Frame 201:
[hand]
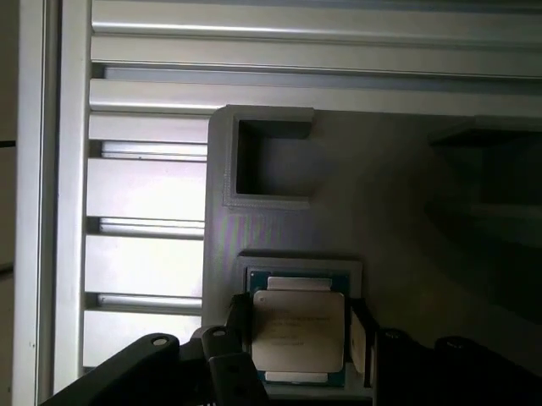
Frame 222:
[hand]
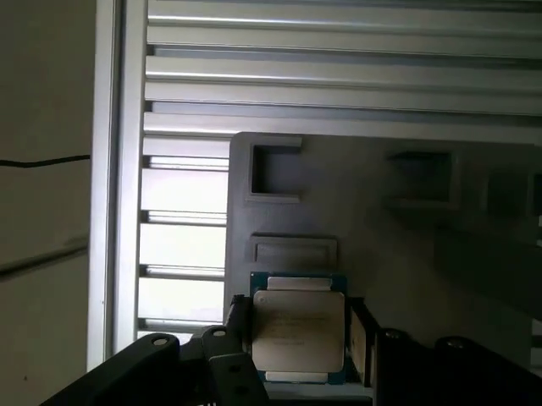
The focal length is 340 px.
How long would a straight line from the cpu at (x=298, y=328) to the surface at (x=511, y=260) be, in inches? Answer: 4.1
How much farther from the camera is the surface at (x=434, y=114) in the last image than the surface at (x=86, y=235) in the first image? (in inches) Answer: 2.5
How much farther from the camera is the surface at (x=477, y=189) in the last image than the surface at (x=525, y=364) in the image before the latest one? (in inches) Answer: 2.6
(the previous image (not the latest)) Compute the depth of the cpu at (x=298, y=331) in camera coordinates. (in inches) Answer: 6.1
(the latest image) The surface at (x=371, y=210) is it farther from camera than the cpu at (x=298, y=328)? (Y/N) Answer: Y
